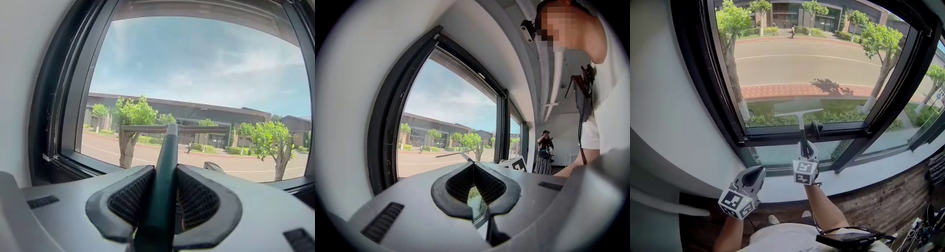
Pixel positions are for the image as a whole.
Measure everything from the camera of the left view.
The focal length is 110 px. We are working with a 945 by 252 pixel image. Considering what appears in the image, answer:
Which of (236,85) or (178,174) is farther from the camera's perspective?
(236,85)

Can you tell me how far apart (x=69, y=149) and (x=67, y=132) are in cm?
5.5

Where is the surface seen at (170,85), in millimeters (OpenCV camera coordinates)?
(35, -111, 291)

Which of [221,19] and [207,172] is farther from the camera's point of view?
[221,19]

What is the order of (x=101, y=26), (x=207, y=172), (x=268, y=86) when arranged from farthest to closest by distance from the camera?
(x=101, y=26)
(x=268, y=86)
(x=207, y=172)

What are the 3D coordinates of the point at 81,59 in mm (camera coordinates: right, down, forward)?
(-236, -192, 273)

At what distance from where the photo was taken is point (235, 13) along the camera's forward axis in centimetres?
22.8

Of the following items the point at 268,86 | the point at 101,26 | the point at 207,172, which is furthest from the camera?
the point at 101,26

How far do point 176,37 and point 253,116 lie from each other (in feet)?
1.075

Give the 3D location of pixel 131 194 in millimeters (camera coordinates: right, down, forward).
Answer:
(-19, 50, 77)

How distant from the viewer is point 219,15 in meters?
0.243

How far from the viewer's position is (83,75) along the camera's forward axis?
0.989 feet

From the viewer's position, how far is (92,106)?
328mm

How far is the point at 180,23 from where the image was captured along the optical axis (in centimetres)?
27.4

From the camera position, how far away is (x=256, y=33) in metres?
0.219

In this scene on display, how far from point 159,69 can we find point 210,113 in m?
0.189

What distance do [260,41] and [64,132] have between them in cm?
67.4

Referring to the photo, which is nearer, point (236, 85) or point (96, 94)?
point (236, 85)

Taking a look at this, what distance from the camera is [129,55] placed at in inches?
12.15

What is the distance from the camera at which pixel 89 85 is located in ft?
1.064

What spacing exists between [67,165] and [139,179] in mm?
280

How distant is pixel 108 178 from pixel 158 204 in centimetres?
4.3

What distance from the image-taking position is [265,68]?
0.228 meters
